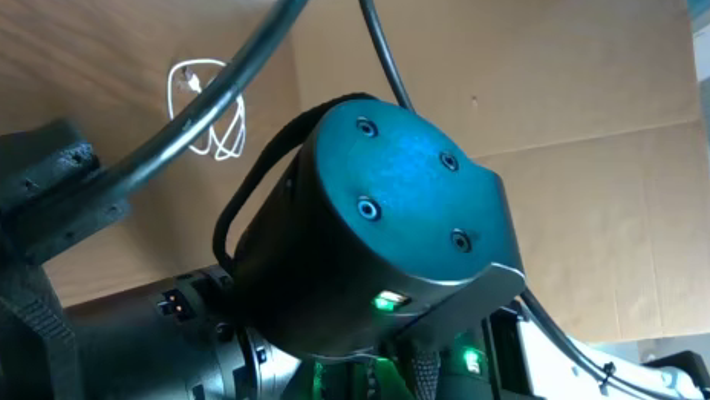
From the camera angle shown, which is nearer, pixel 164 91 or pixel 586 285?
pixel 164 91

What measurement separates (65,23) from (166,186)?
0.174m

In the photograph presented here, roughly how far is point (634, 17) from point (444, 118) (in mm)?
424

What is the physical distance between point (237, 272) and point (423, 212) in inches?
2.46

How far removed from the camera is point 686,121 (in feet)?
3.276

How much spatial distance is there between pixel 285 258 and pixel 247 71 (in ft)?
0.173

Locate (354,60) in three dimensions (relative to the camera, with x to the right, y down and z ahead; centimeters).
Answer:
(-0.2, -30.0, 108.1)

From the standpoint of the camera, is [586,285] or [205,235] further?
[586,285]

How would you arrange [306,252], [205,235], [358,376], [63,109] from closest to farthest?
1. [358,376]
2. [306,252]
3. [63,109]
4. [205,235]

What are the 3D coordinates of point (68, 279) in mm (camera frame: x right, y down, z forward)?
(-209, 58, 356)

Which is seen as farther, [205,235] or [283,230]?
[205,235]

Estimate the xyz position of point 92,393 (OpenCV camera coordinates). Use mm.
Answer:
(-67, 49, 124)

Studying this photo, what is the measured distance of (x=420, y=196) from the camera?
4.87 inches

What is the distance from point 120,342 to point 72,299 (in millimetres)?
263

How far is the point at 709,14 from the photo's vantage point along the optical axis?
3.128 m

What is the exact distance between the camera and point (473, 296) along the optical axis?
138mm

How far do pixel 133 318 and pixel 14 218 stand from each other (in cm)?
5.5

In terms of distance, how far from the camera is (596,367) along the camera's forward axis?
24.7 cm

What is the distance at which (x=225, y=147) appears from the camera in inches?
26.28

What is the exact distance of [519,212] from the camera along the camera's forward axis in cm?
104.0

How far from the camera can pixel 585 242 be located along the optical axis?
3.360 feet

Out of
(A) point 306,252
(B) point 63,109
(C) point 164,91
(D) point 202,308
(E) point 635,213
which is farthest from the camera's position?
(E) point 635,213

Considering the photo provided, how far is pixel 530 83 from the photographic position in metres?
1.033
